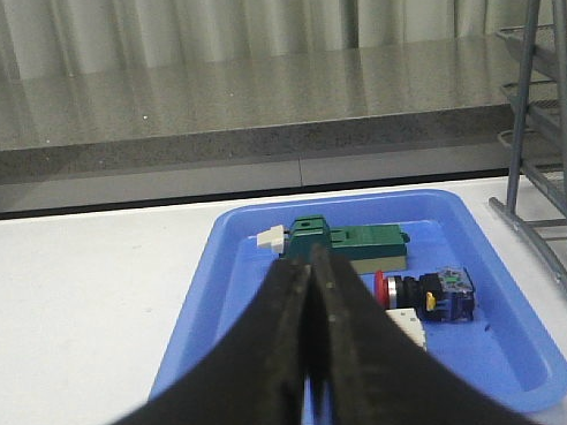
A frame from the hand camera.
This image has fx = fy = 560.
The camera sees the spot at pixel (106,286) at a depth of 584 millimeters.
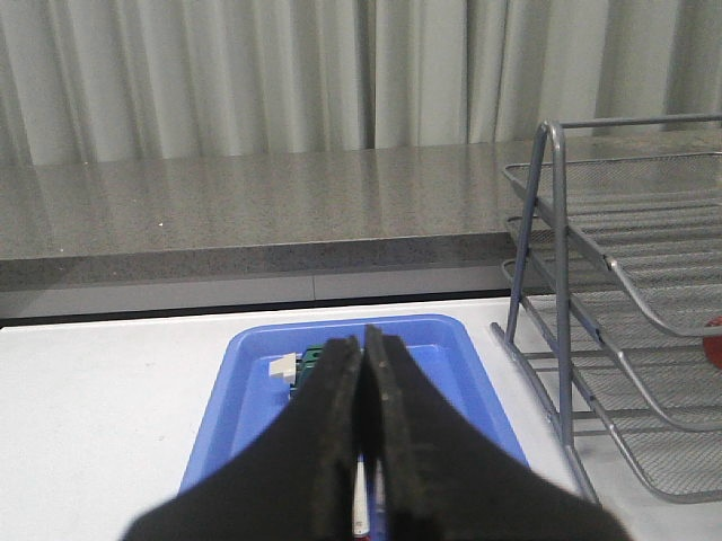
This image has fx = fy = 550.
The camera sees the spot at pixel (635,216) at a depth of 557 millimeters.
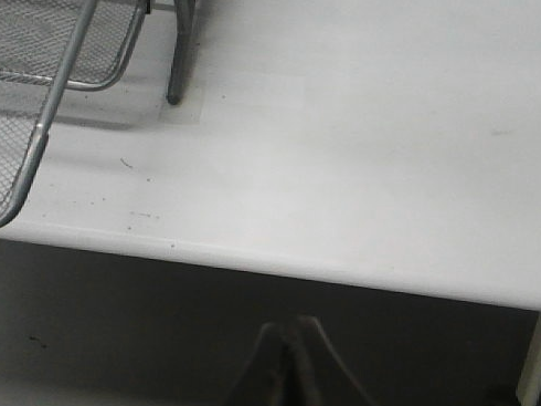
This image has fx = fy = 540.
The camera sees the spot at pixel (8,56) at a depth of 405 millimeters.
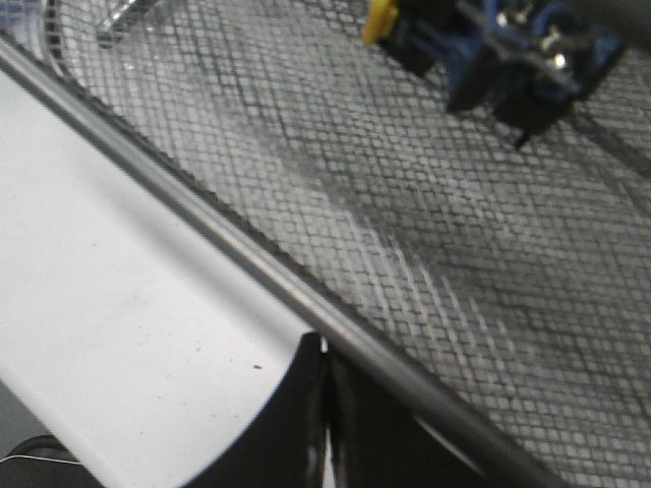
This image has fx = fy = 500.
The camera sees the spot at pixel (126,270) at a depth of 192 millimeters.
